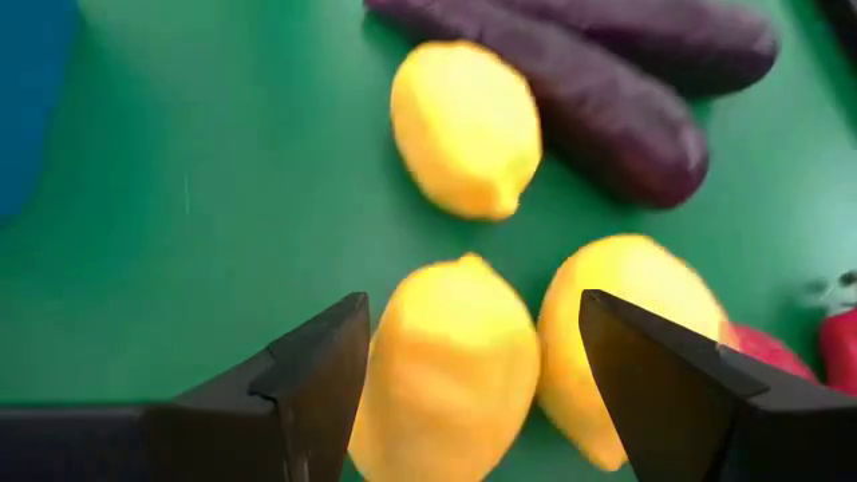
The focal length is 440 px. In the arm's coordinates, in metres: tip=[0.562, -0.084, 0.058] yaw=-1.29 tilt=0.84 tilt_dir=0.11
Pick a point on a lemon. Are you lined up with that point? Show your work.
Lemon: pixel (462, 105)
Where the gripper would land if lowered vertically: (463, 321)
Offset right in the picture ≈ 0.001 m
Offset up in the picture ≈ 0.073 m
Picture right, in the arm's axes = (cos(yaw), sin(yaw)) = (cos(-1.29), sin(-1.29)) = (0.277, -0.961)
Picture up, in the arm's axes = (-sin(yaw), cos(yaw)) = (0.961, 0.277)
Move = offset right × picture right + offset up × picture up = 0.001 × (0.277, -0.961) + 0.073 × (0.961, 0.277) = (0.070, 0.019) m
Goal = tip + move = (0.562, -0.084) + (0.070, 0.019) = (0.632, -0.065) m
Length of the move = √(0.070² + 0.019²) = 0.073 m
Lined up (within 0.02 m)? 0.073 ≥ 0.02, so no
